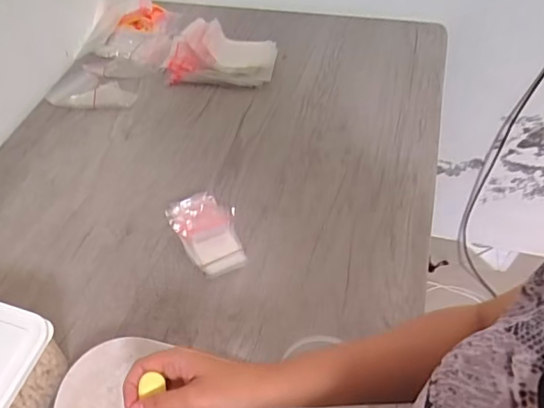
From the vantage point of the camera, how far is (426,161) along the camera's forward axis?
76.0cm

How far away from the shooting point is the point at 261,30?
116.6 cm

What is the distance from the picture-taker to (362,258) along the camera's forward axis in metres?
0.65

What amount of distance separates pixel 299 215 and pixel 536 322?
1.465 feet

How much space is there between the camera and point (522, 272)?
5.070 ft

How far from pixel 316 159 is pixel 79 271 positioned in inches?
15.52

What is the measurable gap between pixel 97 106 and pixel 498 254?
122.2 centimetres

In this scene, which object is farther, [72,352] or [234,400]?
[72,352]

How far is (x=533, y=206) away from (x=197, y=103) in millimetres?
958

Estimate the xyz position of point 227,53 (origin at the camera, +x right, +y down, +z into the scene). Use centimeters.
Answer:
(-8.3, -27.4, 90.3)

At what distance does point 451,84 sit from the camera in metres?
1.11

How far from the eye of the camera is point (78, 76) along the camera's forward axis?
0.90 metres

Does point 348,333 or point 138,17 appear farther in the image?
point 138,17

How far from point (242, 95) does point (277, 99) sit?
6.8 centimetres

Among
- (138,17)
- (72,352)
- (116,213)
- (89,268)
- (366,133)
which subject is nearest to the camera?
(72,352)

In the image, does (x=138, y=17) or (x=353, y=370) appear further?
(x=138, y=17)

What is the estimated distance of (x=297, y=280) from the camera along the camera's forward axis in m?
0.61

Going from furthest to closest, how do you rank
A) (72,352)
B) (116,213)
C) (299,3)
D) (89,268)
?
(299,3), (116,213), (89,268), (72,352)

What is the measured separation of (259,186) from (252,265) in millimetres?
151

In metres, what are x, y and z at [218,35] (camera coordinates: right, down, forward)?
(-0.102, -0.310, 0.916)

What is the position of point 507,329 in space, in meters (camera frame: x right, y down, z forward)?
(0.124, 0.068, 0.277)

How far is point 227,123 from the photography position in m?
0.82

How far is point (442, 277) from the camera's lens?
62.11 inches
